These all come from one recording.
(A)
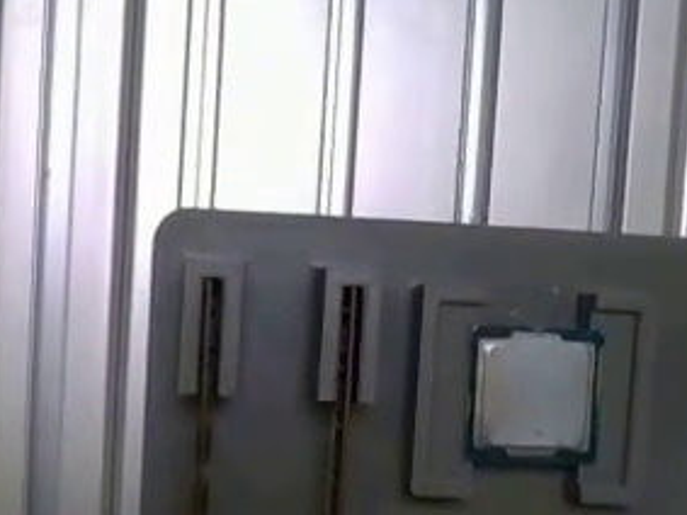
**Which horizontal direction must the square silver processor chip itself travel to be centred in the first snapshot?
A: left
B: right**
A

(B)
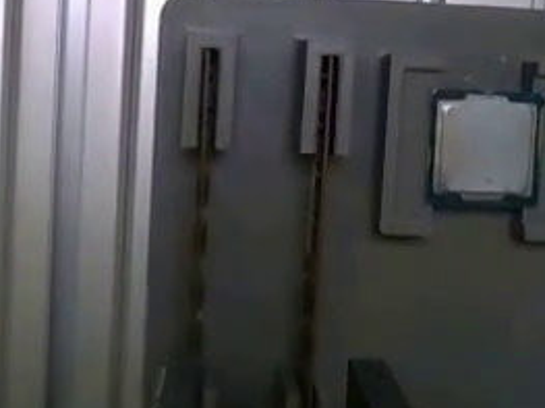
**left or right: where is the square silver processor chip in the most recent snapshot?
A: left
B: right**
B

